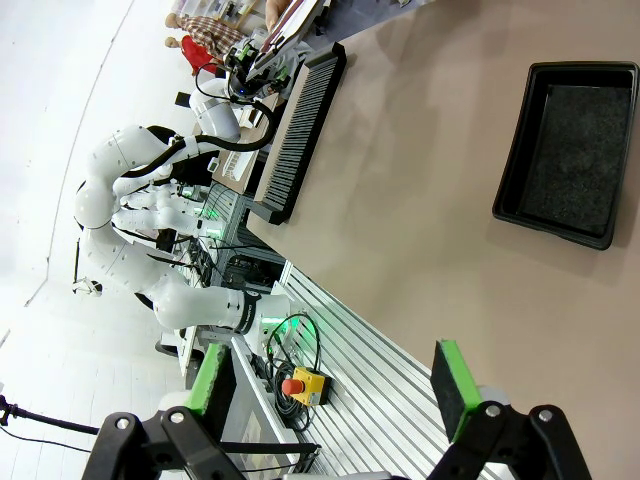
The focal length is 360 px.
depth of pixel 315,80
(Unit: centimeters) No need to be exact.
89cm
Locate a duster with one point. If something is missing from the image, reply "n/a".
n/a
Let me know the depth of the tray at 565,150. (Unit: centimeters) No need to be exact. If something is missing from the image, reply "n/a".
30cm
